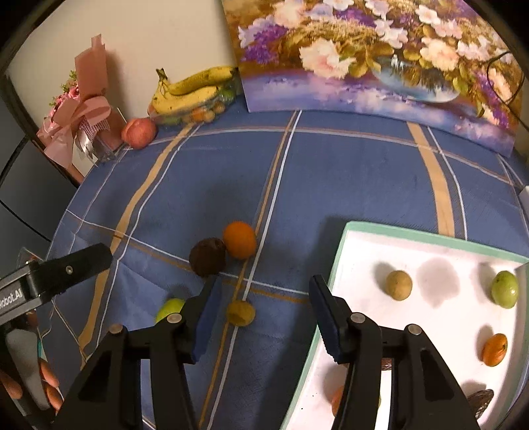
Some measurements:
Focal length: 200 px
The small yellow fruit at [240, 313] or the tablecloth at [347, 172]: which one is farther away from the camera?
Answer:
The tablecloth.
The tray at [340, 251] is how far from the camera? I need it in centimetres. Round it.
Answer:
Roughly 15 cm.
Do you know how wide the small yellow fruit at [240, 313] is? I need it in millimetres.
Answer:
Roughly 24 mm.
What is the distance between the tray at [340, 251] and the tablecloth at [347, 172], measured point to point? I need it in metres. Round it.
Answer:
Roughly 0.11 m.
